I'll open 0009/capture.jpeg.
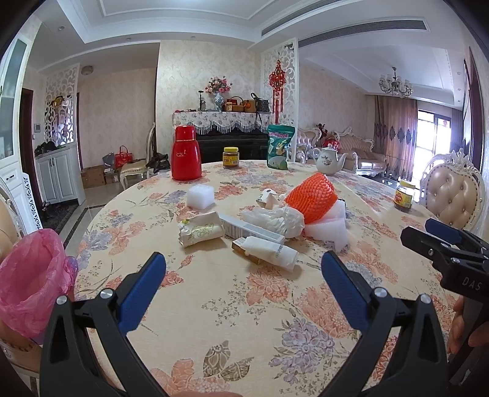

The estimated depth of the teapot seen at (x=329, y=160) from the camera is 91.1 cm.
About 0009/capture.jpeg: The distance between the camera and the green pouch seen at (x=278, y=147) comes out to 98.0 cm.
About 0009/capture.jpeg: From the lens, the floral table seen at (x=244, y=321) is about 21.0 cm away.
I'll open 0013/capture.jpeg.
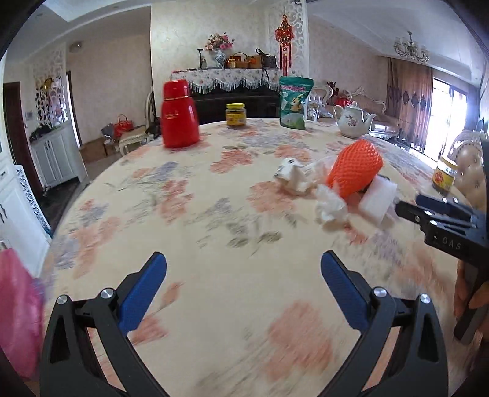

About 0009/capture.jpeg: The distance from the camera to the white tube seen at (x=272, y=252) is 29.7 cm.
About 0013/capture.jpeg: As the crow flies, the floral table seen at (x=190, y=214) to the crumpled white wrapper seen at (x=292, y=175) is 19.5 cm.
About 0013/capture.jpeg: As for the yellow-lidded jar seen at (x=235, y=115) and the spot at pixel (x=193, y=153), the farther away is the yellow-lidded jar seen at (x=235, y=115).
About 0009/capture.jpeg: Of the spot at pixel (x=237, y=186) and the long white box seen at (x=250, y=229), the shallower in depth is the long white box seen at (x=250, y=229).
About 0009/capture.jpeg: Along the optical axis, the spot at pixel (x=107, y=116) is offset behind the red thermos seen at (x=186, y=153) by 216.3 cm.
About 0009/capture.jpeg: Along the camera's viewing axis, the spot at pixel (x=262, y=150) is 290.2 cm out.
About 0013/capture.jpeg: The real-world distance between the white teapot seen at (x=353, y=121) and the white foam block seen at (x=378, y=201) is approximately 58.1 cm.
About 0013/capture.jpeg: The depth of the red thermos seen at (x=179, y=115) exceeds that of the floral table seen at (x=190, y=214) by 24.1 cm.
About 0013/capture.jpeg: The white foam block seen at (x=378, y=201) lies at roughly 27.0 cm from the camera.
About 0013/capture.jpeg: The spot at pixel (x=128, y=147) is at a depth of 243.6 cm.
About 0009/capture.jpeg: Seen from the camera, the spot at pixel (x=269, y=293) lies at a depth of 25.6 cm.
